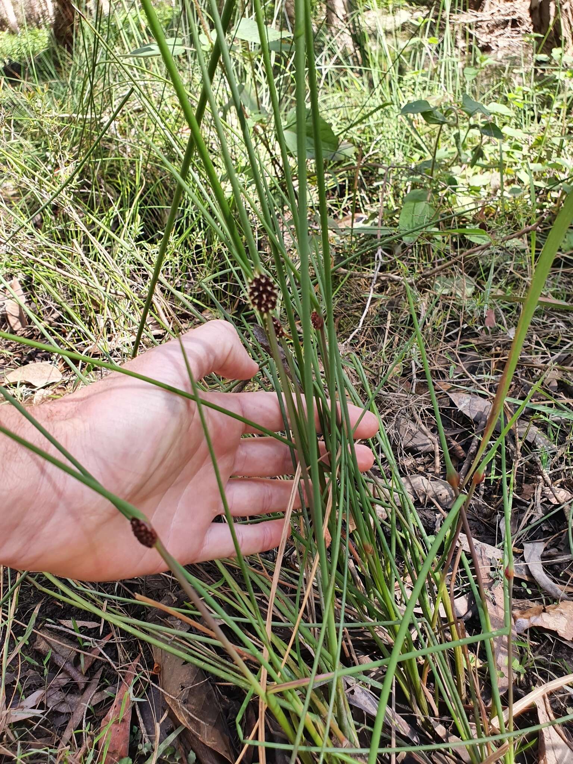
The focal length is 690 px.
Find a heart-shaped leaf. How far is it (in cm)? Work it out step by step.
Location: (325, 137)
Edges: (285, 125), (347, 153)
Span in pixels = √((347 − 285)² + (153 − 125)²) = 68 px
Actual span ≈ 8.3 cm
Distance from the camera = focal length × actual span / span in pixels = 690 × 8.3 / 68 = 84.2 cm
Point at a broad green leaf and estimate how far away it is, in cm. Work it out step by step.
Location: (155, 50)
Edges: (127, 54), (183, 45)
Span in pixels = √((183 − 127)² + (54 − 45)²) = 57 px
Actual span ≈ 6.7 cm
Distance from the camera = focal length × actual span / span in pixels = 690 × 6.7 / 57 = 81.1 cm
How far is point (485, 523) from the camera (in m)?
0.614
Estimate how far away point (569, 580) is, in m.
0.557
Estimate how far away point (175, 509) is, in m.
0.563
